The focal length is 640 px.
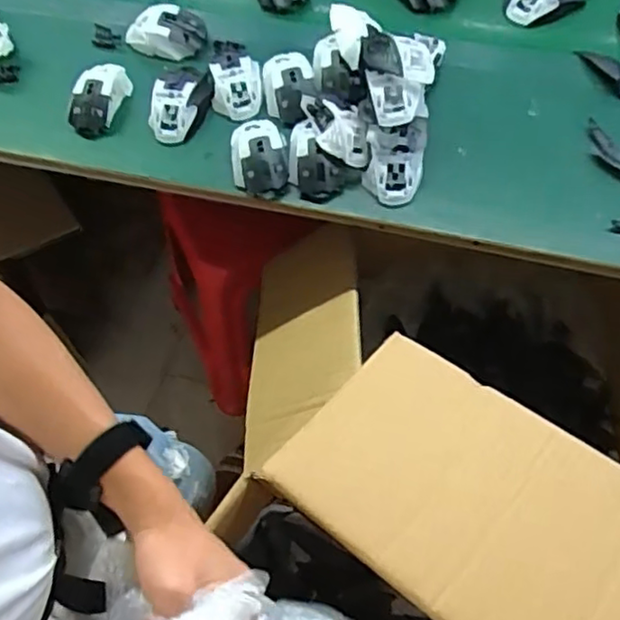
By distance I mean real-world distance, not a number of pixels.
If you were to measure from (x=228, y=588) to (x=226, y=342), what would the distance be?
85.5 centimetres

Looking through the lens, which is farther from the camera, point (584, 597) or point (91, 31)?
point (91, 31)

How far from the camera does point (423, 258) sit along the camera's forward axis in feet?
3.20

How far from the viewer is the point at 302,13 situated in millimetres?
941

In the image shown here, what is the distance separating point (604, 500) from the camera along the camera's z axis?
47.4cm

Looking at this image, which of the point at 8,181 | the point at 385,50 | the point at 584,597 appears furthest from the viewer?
the point at 8,181

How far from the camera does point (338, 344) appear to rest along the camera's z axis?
2.665ft

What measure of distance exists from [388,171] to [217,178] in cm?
20.8

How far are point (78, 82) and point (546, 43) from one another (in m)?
0.63

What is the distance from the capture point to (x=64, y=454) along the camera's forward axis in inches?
16.44

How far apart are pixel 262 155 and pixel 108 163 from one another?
0.21 metres

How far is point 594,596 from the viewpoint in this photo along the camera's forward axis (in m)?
0.43

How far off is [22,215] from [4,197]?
45 mm

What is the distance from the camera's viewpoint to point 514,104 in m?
0.83

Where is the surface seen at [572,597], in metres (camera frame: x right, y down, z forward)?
(0.172, 0.189, 0.431)

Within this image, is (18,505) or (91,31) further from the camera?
(91,31)

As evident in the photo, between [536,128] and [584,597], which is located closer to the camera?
[584,597]

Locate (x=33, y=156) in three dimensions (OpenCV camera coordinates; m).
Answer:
(-0.367, -0.204, 0.834)

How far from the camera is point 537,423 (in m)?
0.52

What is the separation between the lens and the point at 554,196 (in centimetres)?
76.8

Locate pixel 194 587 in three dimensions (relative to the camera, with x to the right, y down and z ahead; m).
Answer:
(-0.069, 0.166, 0.375)

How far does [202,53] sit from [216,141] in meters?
0.15

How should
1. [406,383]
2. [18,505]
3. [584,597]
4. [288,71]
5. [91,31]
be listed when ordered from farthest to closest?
1. [91,31]
2. [288,71]
3. [406,383]
4. [584,597]
5. [18,505]
